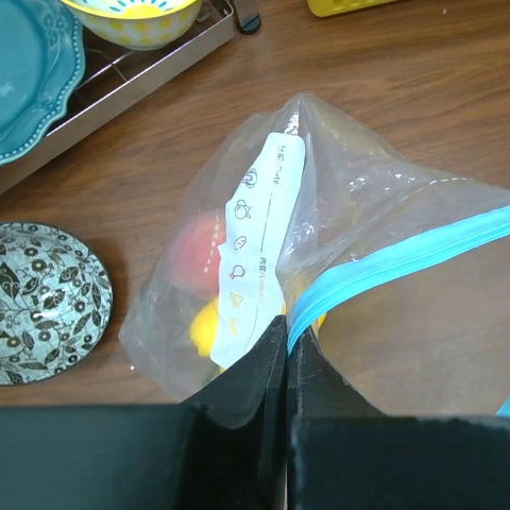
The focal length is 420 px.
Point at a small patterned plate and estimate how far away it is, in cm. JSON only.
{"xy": [40, 296], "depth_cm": 33.8}
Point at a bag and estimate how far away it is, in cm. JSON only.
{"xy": [442, 278], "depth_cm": 34.7}
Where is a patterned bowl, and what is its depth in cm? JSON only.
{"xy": [133, 23], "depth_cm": 27.6}
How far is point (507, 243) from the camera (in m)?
0.35
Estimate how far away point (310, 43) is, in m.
0.37
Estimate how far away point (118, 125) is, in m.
0.36
